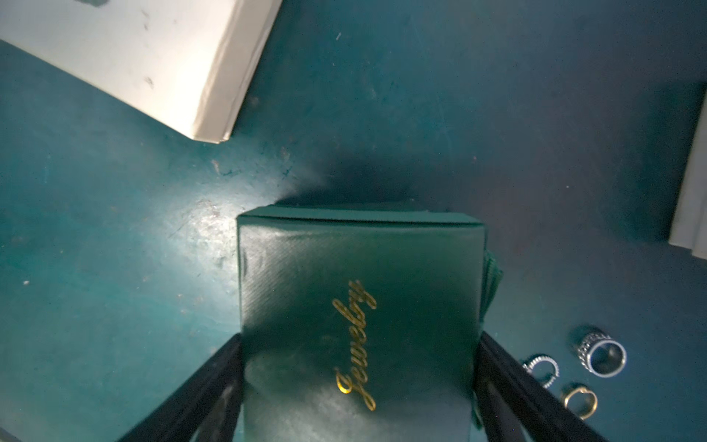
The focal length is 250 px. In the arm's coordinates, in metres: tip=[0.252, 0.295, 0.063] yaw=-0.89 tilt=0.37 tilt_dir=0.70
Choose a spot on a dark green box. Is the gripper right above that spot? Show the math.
Dark green box: at (359, 291)
Spot straight below the gripper: (365, 357)
Gap right in the picture ≈ -0.003 m
Gap up in the picture ≈ 0.028 m
Picture right, in the arm's axes = (cos(yaw), sin(yaw)) = (cos(-0.89), sin(-0.89)) = (0.629, -0.777)
Picture up, in the arm's axes = (-sin(yaw), cos(yaw)) = (0.777, 0.629)
Move = gap right × picture right + gap up × picture up = -0.003 × (0.629, -0.777) + 0.028 × (0.777, 0.629) = (0.020, 0.020) m
Goal = tip + move = (0.252, 0.295) + (0.020, 0.020) = (0.272, 0.315) m
Length of the move = √(0.020² + 0.020²) = 0.028 m
Lined up (within 0.02 m)? 0.028 ≥ 0.02, so no
